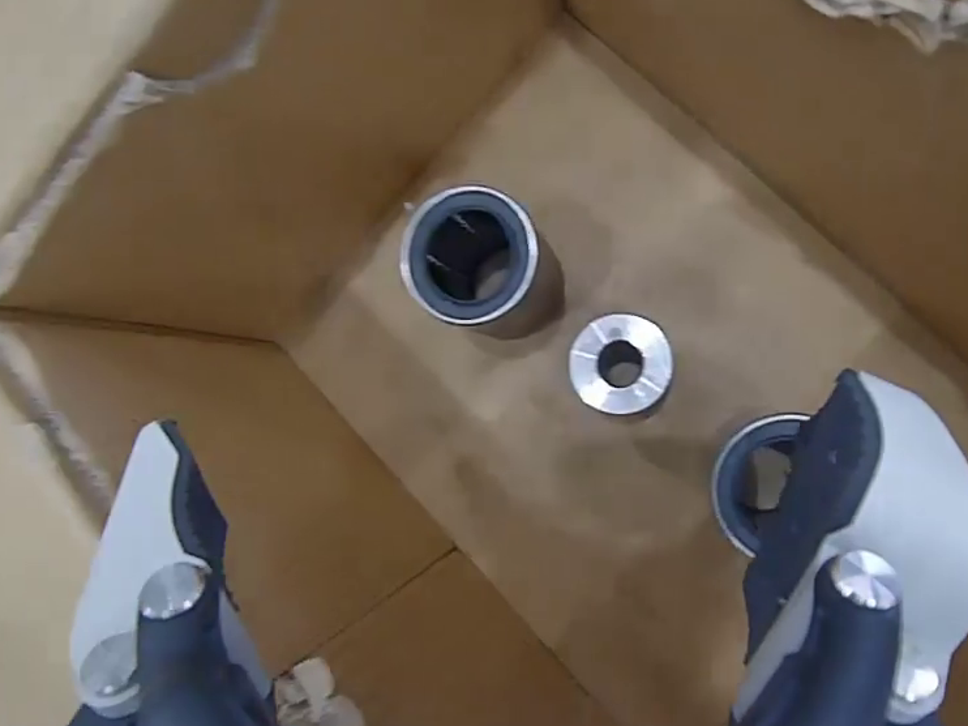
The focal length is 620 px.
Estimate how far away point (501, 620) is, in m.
0.28
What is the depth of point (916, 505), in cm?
8.0
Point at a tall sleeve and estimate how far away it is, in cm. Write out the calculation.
Position in the image: (515, 302)
Edge pixels: (419, 304), (535, 229)
Size in pixels = √((535 − 419)² + (304 − 229)²) = 138 px
Actual size ≈ 5.0 cm
Distance = focal length × actual size ÷ size in pixels = 620 × 5.0 ÷ 138 = 22.5 cm
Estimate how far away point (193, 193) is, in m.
0.21
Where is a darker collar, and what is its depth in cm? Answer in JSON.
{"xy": [723, 492], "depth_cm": 20.8}
